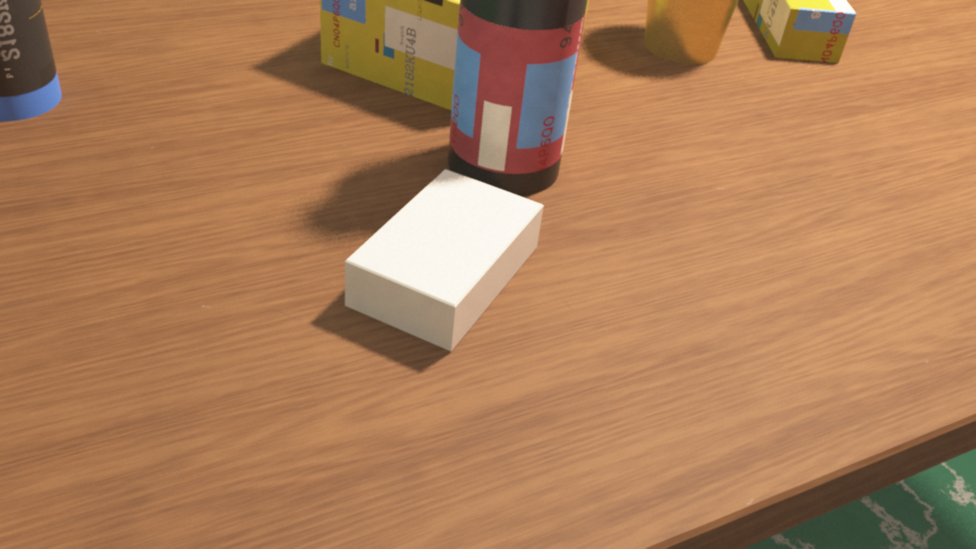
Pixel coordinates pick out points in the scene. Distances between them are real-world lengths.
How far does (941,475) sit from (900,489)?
0.258 feet

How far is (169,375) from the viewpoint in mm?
377

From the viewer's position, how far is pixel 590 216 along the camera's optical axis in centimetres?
49.2

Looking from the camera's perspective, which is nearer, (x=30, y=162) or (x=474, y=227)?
(x=474, y=227)

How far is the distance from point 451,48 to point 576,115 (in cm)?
9.0

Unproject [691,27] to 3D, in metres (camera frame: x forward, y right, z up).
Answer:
(0.626, 0.138, 0.167)

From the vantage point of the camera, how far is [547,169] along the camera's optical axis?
1.637 feet

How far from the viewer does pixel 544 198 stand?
501mm

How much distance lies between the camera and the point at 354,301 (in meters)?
0.413

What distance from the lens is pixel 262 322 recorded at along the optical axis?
15.98 inches

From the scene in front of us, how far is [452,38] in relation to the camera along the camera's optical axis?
1.759ft

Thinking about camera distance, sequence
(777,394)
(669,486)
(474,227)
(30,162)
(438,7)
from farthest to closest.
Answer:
(438,7) > (30,162) > (474,227) > (777,394) > (669,486)

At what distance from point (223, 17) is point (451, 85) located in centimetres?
19.1

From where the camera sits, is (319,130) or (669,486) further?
(319,130)

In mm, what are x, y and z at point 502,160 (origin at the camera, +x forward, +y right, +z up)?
(484, 7, 60)

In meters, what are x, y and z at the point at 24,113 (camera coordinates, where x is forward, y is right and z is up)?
(0.512, -0.256, 0.089)

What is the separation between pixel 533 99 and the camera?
463 millimetres

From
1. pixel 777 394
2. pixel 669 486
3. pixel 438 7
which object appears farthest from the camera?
pixel 438 7

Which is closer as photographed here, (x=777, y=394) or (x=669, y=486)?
(x=669, y=486)

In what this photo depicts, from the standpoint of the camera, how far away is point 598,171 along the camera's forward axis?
52.8 centimetres

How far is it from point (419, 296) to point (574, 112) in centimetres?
23.2

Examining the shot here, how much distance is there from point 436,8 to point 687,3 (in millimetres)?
185

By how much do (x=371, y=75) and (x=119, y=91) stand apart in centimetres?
15.0
